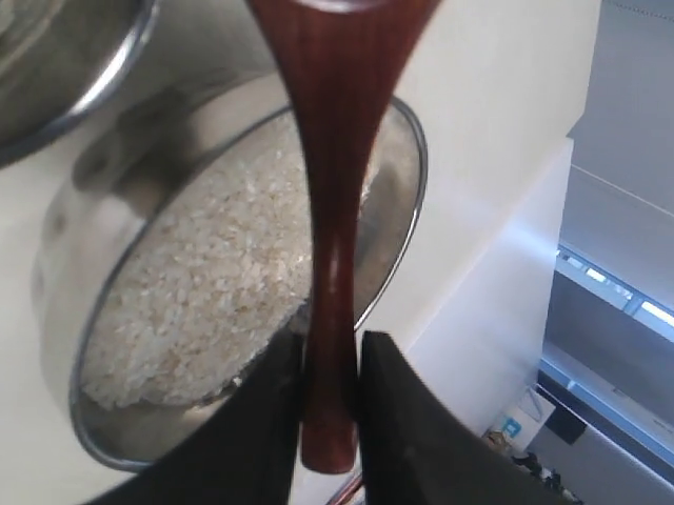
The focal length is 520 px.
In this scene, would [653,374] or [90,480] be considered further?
[653,374]

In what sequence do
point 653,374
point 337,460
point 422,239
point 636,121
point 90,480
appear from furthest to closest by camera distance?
point 653,374 > point 636,121 > point 422,239 > point 90,480 > point 337,460

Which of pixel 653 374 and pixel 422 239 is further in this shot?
pixel 653 374

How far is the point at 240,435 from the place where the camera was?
0.075 m

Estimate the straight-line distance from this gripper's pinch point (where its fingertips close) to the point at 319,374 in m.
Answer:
0.017

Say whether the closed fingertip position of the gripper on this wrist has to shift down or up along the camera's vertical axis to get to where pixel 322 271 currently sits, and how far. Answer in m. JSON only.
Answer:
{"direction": "up", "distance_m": 0.024}

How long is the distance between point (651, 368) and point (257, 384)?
271.9 centimetres

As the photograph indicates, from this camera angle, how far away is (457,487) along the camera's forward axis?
6.3 centimetres

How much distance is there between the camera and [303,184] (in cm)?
18.8

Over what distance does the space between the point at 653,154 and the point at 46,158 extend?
4.458 feet

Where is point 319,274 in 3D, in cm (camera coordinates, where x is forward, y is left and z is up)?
(9.7, 0.3, -0.8)

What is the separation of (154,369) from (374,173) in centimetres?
10.7

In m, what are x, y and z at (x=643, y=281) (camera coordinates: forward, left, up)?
(1.881, -1.107, -0.182)

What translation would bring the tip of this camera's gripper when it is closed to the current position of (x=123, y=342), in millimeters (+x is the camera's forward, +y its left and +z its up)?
(29, 60, 0)

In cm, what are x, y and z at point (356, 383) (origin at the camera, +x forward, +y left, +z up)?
(10.7, -0.4, -3.2)

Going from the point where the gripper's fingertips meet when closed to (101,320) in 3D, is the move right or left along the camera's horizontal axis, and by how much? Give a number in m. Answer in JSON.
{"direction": "left", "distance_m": 0.061}

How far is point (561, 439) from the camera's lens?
360.3 centimetres

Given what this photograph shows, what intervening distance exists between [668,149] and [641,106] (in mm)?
154

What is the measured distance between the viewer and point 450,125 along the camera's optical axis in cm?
33.7

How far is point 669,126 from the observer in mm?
1089

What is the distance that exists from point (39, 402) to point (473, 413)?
45.22 inches

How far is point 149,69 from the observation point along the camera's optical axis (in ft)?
0.530

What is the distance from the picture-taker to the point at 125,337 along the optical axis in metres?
0.149

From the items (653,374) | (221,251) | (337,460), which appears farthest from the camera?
(653,374)

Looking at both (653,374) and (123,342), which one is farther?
(653,374)

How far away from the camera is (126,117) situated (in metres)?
0.134

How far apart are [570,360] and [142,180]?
333.5cm
